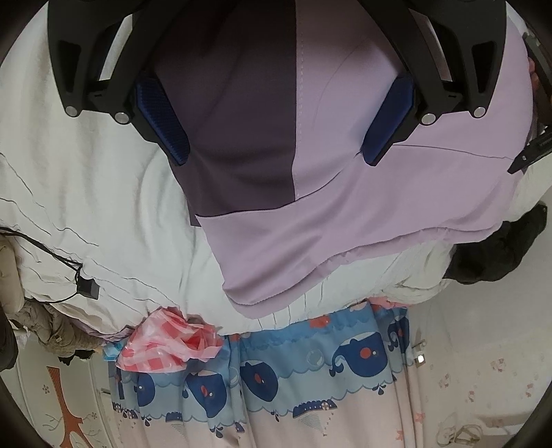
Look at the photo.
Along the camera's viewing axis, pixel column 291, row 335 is 34.4 inches out.
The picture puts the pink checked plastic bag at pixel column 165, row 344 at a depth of 20.8 inches.
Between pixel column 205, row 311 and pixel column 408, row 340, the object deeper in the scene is pixel column 408, row 340.
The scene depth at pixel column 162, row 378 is 27.5 inches.
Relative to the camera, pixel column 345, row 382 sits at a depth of 29.0 inches.
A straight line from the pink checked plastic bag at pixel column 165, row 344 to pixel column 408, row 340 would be 44.4 inches long.
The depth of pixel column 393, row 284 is 31.3 inches.
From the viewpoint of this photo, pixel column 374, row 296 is 34.7 inches away.
